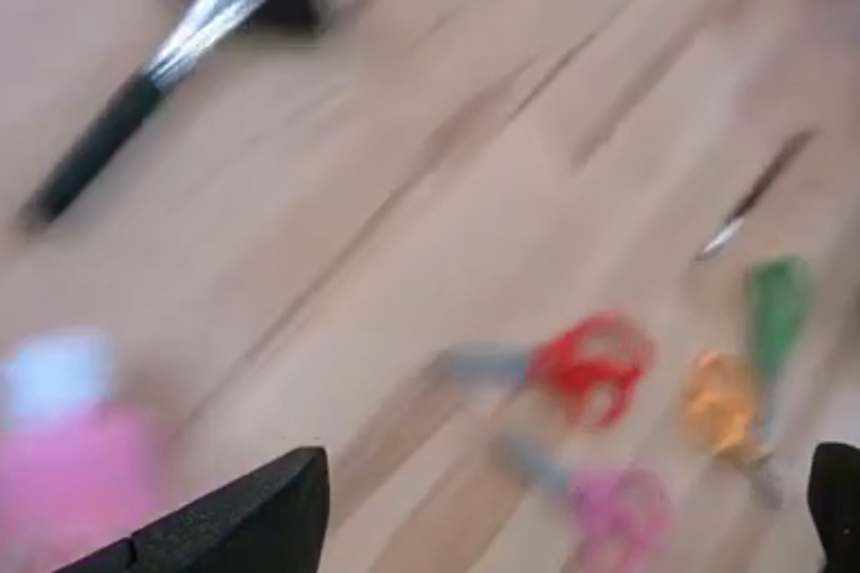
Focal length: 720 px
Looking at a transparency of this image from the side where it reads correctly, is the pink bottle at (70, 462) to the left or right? left
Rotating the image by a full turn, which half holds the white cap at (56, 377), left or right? left
